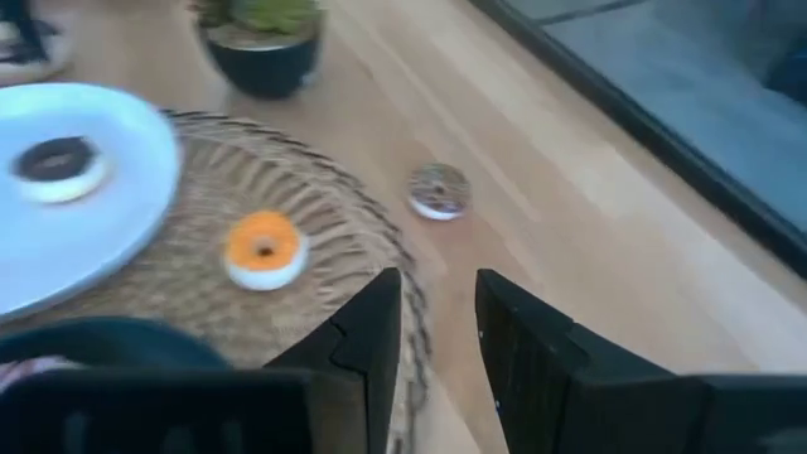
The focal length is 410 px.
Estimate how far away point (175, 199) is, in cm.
28.6
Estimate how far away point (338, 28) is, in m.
0.45
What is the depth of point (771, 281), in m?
0.30
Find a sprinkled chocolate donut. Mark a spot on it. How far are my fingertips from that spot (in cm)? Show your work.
Where the fingertips would meet: at (445, 295), depth ≈ 10.9 cm
Sprinkled chocolate donut: at (438, 183), depth ≈ 31.1 cm
Ahead = object depth - fingertip depth = 31.1 - 10.9 = 20.2 cm
Right of the fingertips ≈ 1.4 cm
Down from the fingertips ≈ -5.0 cm
Straight-line distance = √(ahead² + right² + down²) = √(20.2² + 1.4² + (-5.0)²) = 20.9 cm
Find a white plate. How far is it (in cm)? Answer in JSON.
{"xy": [68, 241], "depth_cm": 25.1}
